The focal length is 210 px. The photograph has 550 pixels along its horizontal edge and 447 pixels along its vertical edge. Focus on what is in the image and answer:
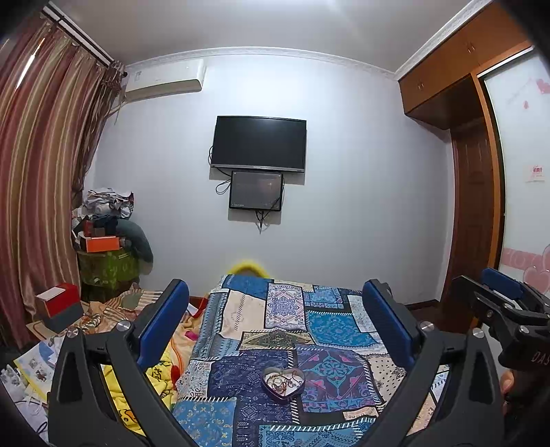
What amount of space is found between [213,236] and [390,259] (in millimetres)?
1596

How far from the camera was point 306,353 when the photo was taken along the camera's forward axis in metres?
0.496

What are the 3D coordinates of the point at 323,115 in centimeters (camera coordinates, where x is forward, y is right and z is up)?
(164.8, 41.7, 92.4)

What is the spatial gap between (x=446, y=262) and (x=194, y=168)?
271.1 centimetres

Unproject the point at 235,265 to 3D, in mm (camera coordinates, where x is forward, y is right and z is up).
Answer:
(1685, -326, -362)

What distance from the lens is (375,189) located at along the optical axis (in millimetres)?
1702

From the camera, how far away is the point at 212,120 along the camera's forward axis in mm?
1607

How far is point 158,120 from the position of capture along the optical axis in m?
1.577

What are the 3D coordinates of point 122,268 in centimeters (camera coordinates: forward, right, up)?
(132.1, -121.5, -37.3)

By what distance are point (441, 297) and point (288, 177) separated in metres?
2.136

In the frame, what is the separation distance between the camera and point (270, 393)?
34.3 centimetres

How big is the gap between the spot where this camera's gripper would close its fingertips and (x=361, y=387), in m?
0.490

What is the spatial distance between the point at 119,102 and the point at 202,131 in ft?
3.829

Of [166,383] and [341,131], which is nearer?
[166,383]

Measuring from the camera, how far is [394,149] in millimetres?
1694

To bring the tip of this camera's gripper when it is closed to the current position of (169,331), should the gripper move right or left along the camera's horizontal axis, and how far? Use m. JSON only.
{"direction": "left", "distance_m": 0.057}

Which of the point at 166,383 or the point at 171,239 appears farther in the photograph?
the point at 171,239

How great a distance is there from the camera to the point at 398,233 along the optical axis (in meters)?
1.737

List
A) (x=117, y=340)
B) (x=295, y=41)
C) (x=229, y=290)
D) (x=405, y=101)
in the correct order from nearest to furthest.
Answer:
(x=117, y=340), (x=229, y=290), (x=295, y=41), (x=405, y=101)

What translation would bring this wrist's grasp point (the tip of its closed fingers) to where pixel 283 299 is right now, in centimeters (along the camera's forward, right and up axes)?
(79.3, 3.5, -32.3)

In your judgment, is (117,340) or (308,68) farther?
(308,68)

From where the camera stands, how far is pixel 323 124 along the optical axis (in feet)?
5.419

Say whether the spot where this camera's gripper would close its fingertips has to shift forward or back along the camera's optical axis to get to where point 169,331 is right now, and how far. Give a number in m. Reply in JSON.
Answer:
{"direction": "back", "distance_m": 0.038}

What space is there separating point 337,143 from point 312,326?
1.453 m

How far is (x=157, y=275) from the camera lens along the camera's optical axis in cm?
165.0

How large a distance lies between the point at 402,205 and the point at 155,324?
6.782ft

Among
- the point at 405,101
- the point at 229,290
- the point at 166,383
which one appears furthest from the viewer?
the point at 405,101
